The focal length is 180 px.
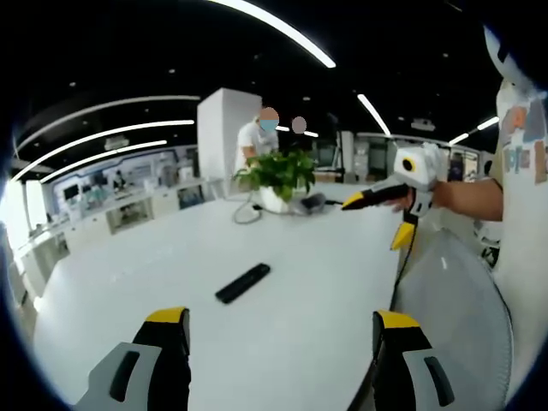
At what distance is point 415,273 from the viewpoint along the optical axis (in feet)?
0.946

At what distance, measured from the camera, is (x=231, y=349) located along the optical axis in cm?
21.9

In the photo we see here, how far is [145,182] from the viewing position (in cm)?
276.5

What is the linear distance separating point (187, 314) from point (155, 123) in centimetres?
513.8

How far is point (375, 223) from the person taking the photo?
2.171 feet

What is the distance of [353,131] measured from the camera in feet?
13.329

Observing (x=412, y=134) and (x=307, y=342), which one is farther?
(x=412, y=134)

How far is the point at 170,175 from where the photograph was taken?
9.715ft

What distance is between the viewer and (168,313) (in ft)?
0.264

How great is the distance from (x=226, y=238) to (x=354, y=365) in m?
0.548

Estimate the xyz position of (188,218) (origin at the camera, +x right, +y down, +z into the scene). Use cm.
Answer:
(-49.7, -1.0, 86.3)

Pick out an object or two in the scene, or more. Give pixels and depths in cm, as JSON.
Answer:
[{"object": "remote control", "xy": [244, 282], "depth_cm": 36.7}]

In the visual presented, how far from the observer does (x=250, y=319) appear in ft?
0.923

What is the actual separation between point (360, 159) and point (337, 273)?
15.451ft

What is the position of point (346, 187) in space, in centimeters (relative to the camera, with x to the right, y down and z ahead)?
(51.8, -27.6, 141.9)

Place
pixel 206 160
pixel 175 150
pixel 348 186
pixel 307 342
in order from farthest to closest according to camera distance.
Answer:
pixel 175 150
pixel 206 160
pixel 348 186
pixel 307 342

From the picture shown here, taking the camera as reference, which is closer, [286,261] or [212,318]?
[212,318]

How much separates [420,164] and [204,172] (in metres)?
3.707
